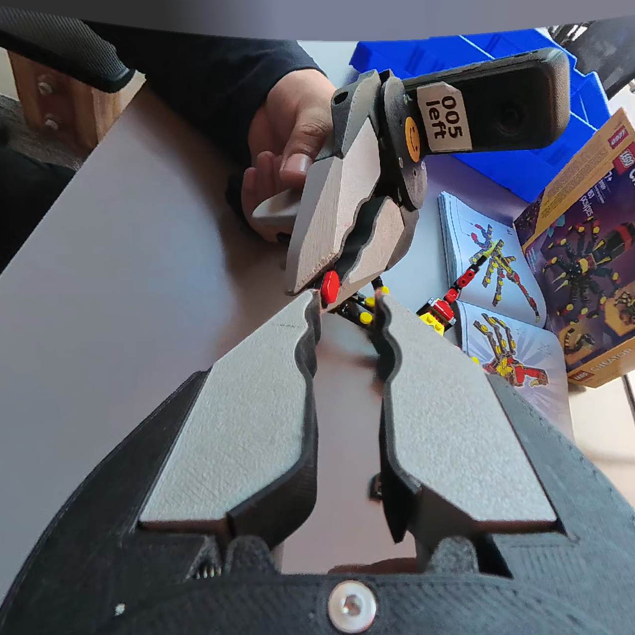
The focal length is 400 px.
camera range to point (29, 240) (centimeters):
23
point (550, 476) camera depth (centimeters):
7
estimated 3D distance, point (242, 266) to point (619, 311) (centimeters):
28
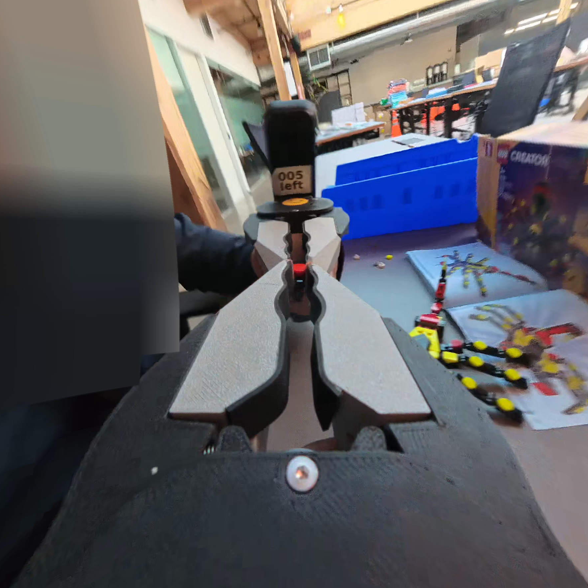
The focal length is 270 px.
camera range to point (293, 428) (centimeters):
22
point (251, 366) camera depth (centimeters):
8
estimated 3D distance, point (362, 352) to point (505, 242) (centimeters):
34
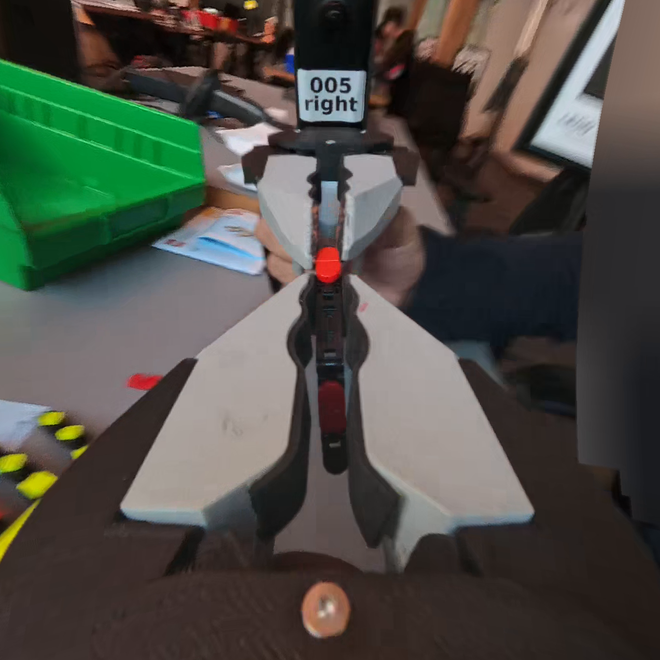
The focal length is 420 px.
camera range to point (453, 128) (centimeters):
300
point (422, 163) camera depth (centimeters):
264
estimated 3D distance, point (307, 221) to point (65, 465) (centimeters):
17
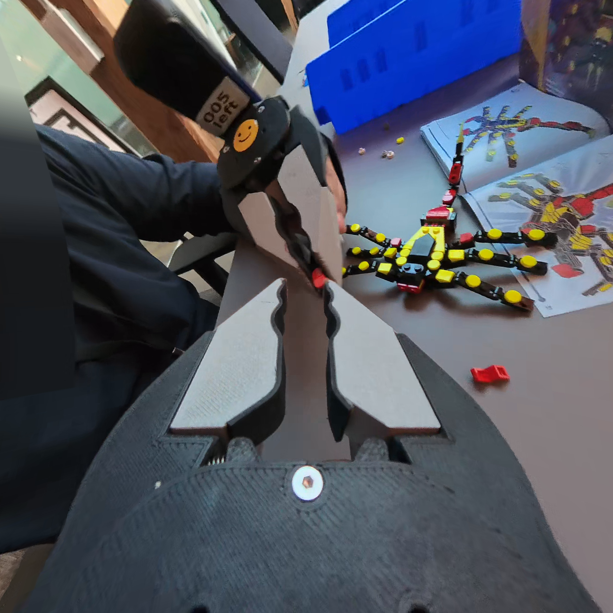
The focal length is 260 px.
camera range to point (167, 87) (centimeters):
16
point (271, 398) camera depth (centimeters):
7
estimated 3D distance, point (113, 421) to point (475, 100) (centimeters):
54
